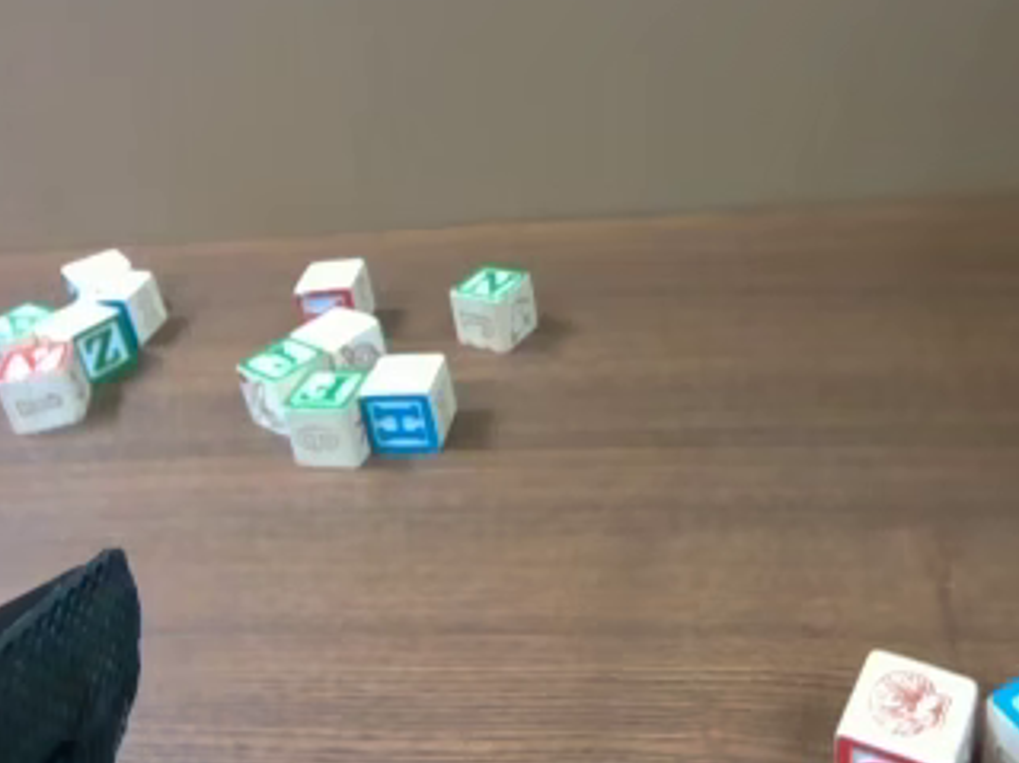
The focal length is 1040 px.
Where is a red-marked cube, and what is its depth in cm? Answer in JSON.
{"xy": [905, 732], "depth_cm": 26.0}
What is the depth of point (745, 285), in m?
0.539
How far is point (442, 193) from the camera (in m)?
0.635
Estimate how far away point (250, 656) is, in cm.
34.3
